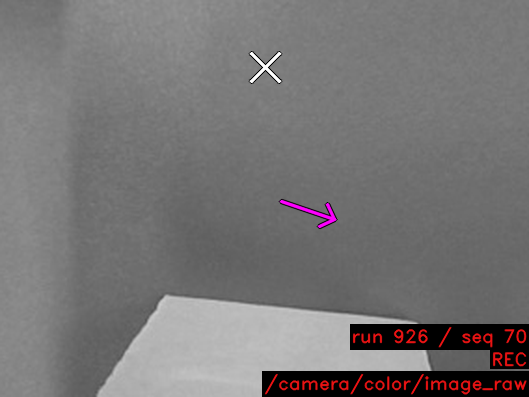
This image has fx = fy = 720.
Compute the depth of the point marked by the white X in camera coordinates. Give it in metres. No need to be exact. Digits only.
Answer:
0.16
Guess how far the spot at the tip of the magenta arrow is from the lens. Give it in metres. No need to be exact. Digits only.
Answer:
0.17
